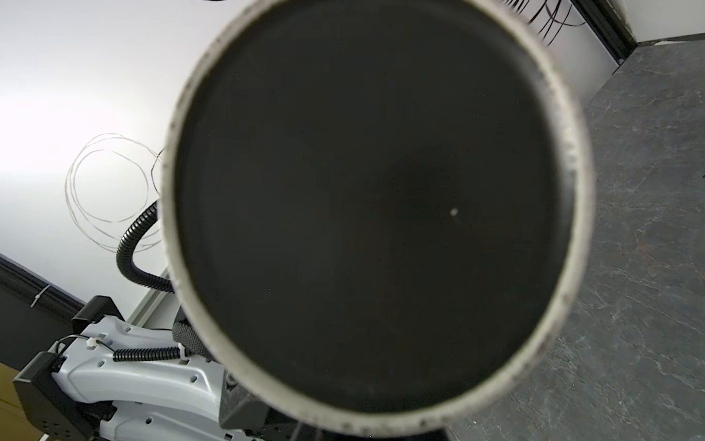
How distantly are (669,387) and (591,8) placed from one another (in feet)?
1.91

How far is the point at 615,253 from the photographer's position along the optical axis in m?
0.39

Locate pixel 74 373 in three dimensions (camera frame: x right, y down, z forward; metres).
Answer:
(-0.253, 0.130, 0.336)

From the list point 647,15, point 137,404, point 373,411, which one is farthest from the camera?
point 647,15

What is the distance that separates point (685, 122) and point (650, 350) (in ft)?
0.92

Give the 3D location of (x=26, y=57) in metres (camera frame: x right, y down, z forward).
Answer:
(-0.516, -0.245, 0.556)

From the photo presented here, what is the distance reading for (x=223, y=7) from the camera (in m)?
0.55

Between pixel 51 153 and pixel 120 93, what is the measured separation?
15.7 centimetres

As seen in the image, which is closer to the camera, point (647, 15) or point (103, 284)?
point (647, 15)

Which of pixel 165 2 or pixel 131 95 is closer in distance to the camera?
pixel 165 2

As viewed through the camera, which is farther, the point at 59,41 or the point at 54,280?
the point at 54,280

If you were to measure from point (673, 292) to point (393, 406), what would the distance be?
0.40 metres

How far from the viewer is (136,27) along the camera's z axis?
55.3 centimetres

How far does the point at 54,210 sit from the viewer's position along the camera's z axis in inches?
25.10

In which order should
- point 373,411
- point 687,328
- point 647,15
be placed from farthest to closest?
1. point 647,15
2. point 687,328
3. point 373,411

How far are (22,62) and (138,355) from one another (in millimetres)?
531

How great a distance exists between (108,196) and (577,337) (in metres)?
0.75

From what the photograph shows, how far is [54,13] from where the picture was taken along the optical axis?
1.772 feet

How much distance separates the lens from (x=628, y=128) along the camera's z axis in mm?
467

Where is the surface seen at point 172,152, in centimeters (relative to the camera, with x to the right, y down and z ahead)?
(-3.2, -1.1, 6.2)

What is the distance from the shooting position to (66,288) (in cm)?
68.5

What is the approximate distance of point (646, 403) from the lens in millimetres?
294

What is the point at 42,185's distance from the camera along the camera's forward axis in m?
0.62
